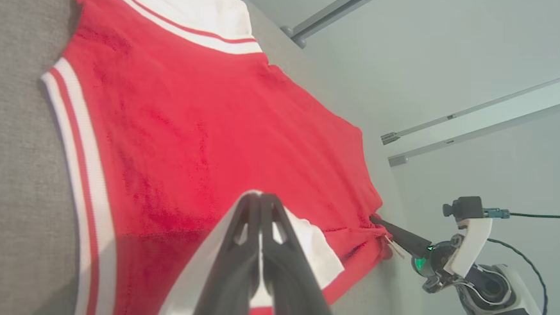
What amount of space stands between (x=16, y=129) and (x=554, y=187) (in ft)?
5.446

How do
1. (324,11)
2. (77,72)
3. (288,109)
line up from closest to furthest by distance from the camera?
(77,72)
(288,109)
(324,11)

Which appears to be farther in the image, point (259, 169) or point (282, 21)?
point (282, 21)

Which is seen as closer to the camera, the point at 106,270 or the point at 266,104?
the point at 106,270

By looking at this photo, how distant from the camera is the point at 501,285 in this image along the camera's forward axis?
419mm

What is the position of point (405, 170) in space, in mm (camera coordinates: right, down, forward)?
(611, 66, 1571)

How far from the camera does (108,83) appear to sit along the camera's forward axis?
0.169m

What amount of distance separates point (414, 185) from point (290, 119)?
1334 millimetres

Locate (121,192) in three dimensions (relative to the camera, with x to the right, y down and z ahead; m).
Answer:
(-0.081, 0.018, 0.156)

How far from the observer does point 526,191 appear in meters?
1.297

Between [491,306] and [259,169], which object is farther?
[491,306]

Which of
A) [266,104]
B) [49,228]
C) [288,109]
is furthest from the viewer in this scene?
[288,109]

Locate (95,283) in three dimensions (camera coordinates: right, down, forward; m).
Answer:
(-0.080, 0.055, 0.129)

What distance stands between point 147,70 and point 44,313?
141 mm

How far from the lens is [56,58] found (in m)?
0.155

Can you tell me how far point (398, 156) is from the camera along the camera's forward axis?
161.4cm

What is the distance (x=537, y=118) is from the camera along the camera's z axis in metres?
1.358

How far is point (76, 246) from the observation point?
0.424ft

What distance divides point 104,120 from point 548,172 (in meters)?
1.646

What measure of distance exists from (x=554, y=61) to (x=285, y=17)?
3.799ft

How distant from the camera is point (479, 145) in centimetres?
145.4

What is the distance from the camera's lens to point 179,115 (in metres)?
0.208

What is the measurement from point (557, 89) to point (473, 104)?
1.003 ft
